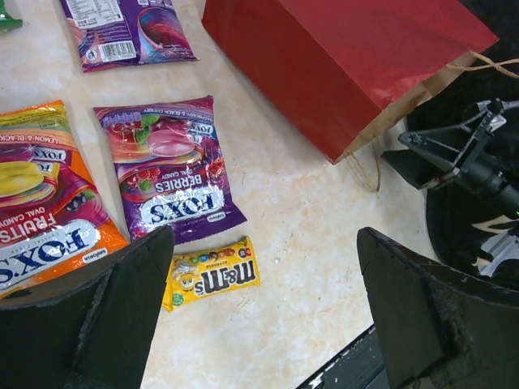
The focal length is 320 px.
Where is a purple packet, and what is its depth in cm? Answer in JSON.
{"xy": [116, 32], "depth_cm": 34.4}
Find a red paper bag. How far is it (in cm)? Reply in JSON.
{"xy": [345, 66], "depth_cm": 30.8}
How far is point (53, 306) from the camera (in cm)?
6.7
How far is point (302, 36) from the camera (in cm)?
32.0
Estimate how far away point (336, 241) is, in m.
0.490
